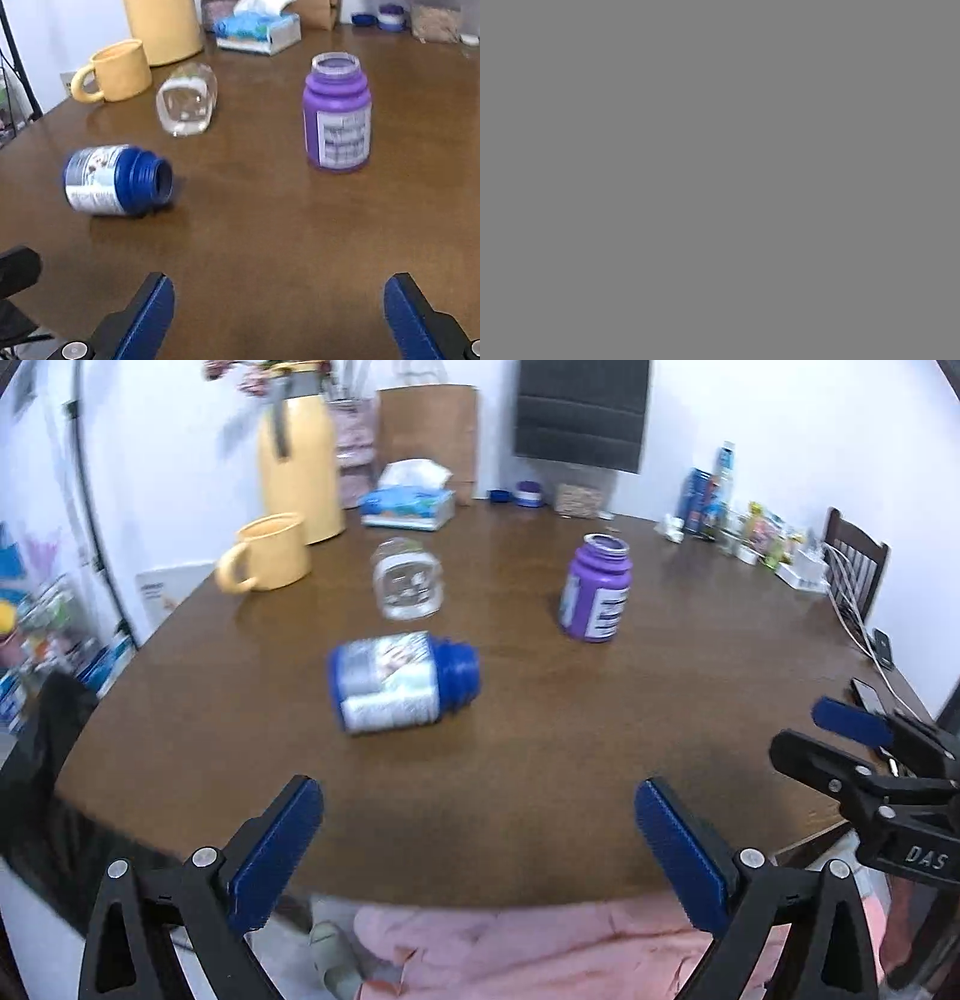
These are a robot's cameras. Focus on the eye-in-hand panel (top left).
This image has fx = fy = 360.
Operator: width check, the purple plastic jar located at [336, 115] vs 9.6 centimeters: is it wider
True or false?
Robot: False
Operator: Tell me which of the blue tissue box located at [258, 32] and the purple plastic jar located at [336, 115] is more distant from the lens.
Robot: The blue tissue box
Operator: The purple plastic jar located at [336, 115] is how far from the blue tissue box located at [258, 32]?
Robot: Roughly 36.3 centimeters
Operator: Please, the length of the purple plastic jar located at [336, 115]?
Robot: Roughly 11.1 centimeters
